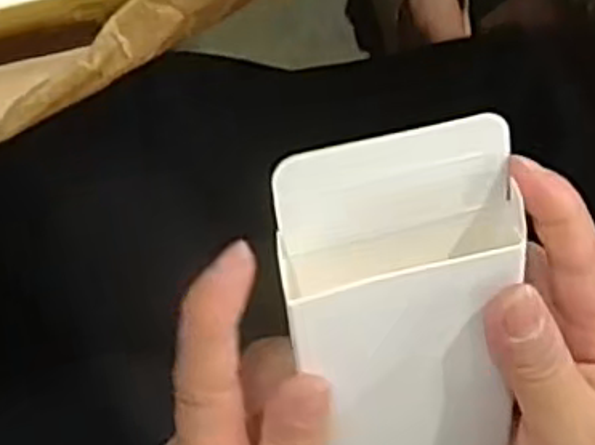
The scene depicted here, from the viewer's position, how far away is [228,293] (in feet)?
0.817

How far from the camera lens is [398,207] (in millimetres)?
266

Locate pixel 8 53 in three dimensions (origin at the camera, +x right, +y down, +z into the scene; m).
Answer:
(-0.081, -0.047, 0.264)

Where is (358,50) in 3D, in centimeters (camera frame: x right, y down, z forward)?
(6.9, -18.9, 101.6)

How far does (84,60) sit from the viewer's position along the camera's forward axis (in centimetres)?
23.0

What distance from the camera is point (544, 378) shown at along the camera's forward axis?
0.269 metres

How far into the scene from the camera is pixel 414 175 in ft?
0.860

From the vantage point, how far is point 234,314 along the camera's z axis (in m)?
0.250

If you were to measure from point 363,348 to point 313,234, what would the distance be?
0.036 m

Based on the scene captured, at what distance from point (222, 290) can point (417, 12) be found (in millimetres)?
764

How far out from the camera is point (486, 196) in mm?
270

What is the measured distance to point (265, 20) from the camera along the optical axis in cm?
101.1

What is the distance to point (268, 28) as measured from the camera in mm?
1014

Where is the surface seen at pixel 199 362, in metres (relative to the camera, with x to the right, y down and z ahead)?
(-0.026, 0.039, 0.252)
